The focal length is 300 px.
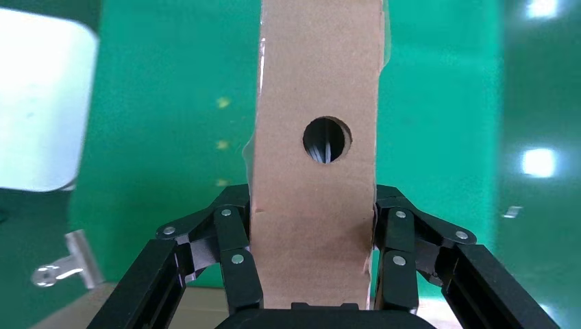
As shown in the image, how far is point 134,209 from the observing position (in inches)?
16.99

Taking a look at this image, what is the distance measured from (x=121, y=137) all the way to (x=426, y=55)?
1.592 feet

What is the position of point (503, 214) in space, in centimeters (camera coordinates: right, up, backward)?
(33.4, -7.4, -46.8)

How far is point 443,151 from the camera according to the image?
1.510ft

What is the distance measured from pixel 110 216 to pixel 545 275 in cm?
67.2

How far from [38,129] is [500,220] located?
718 mm

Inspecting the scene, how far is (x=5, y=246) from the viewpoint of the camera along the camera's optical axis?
0.437 metres

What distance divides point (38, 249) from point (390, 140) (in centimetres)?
55.1

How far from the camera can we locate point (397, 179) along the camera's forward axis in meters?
0.455

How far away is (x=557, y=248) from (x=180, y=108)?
62.8 cm

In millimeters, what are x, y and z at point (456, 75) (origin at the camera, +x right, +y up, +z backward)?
(262, 148, -473)

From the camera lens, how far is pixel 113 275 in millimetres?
425

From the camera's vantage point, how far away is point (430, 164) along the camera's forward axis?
45.7 cm

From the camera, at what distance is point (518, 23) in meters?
0.488

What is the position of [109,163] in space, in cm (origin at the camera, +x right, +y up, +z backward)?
(-26.8, 0.6, -43.3)

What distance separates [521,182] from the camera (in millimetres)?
473

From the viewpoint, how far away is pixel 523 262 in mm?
467

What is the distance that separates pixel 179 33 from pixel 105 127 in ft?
0.584
